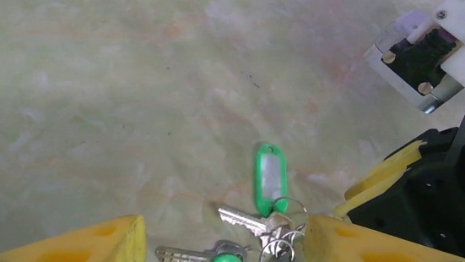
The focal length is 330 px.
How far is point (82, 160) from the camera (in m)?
0.19
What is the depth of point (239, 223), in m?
0.20
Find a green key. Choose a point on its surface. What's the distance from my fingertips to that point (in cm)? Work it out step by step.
Where the fingertips would meet: at (224, 211), depth ≈ 9.5 cm
Green key: at (270, 171), depth ≈ 22.4 cm
Forward = object depth − fingertip depth = 22.4 − 9.5 = 12.9 cm
Right of the fingertips ≈ 3.2 cm
Down from the fingertips ≈ 1.3 cm
Distance = √(forward² + right² + down²) = √(12.9² + 3.2² + 1.3²) = 13.4 cm
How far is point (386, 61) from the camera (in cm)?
14.4
